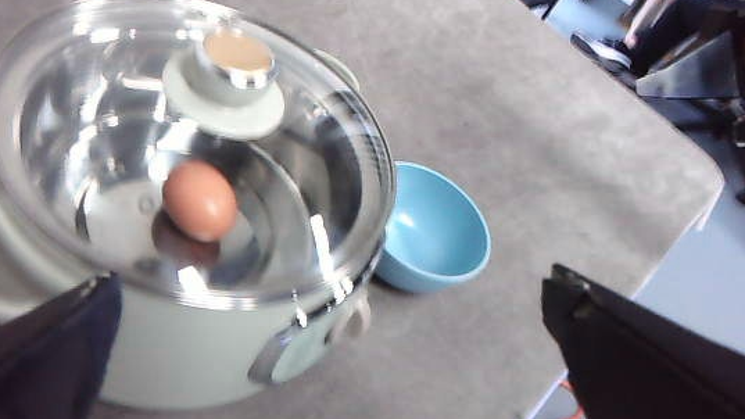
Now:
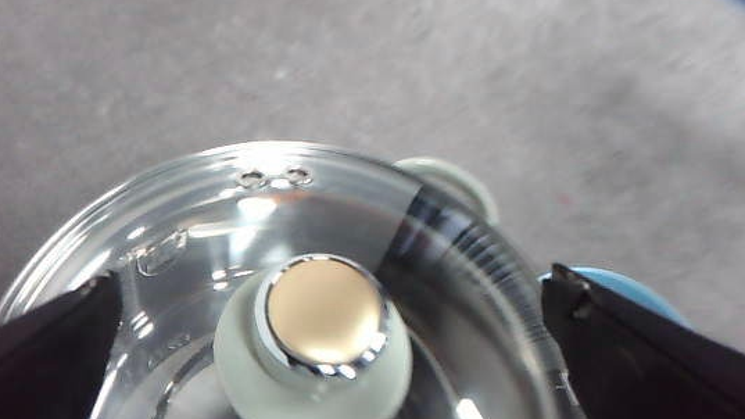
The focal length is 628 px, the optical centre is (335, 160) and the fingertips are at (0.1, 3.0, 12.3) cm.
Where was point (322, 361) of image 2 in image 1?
[233, 71]
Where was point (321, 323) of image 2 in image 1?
[235, 60]
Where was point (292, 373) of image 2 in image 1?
[211, 80]
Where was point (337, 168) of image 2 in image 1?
[257, 29]
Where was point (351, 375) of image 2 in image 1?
[245, 87]
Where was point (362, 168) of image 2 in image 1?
[275, 34]
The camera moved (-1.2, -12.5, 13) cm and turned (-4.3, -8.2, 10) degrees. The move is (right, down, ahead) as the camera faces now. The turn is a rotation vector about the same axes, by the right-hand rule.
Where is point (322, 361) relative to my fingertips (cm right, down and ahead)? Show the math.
Match in image 1: (233, 71)
Lens distortion: small
With the camera's turn undone = (233, 71) rotated by (4.3, 8.2, -10) degrees = (305, 35)
Parallax in y = 35 - 361 = -326 px
Pixels from centre = 35 - 160 = -125 px
Depth = (focal length × move down - pixels from centre × move ahead) / parallax = (628 × (-12.5) - (-125) × 13) / (-326) = (-7850 - (-1625)) / (-326) = -6225 / (-326) = 19.1 cm
Right of the camera = (x - centre x) × depth / focal length = (322 - 335) × 19.1 / 628 = -0.4 cm
Down from the camera = (y - centre y) × depth / focal length = (361 - 160) × 19.1 / 628 = 6.1 cm
From the fingertips = (right, down, depth) - fingertips = (-0.4, 6.1, 19.1) - (0.1, 3.0, 12.3) = (-0.5, 3.1, 6.8) cm
If I closed now, would that point be between the fingertips? no
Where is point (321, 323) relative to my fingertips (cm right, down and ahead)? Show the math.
Match in image 1: (235, 60)
Lens distortion: small
With the camera's turn undone = (235, 60) rotated by (4.3, 8.2, -10) degrees = (305, 24)
Parallax in y = 24 - 323 = -299 px
Pixels from centre = 24 - 160 = -136 px
Depth = (focal length × move down - pixels from centre × move ahead) / parallax = (628 × (-12.5) - (-136) × 13) / (-299) = (-7850 - (-1768)) / (-299) = -6082 / (-299) = 20.3 cm
Right of the camera = (x - centre x) × depth / focal length = (321 - 335) × 20.3 / 628 = -0.5 cm
Down from the camera = (y - centre y) × depth / focal length = (323 - 160) × 20.3 / 628 = 5.3 cm
From the fingertips = (right, down, depth) - fingertips = (-0.5, 5.3, 20.3) - (0.1, 3.0, 12.3) = (-0.6, 2.3, 8.0) cm
If I closed now, would that point be between the fingertips? no
